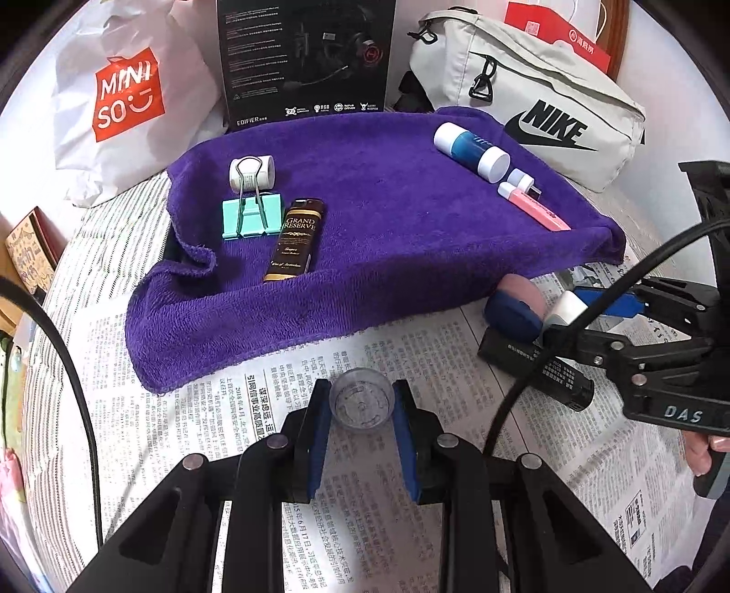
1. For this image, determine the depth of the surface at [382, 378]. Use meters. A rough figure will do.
0.13m.
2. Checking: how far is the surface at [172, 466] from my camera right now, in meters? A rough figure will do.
0.10m.
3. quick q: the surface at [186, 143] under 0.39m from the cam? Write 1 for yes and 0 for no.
1
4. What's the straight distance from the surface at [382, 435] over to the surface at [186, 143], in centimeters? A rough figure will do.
35cm.
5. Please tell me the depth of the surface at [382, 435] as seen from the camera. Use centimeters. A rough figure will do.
12cm.
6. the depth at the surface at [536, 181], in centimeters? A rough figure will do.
22cm.
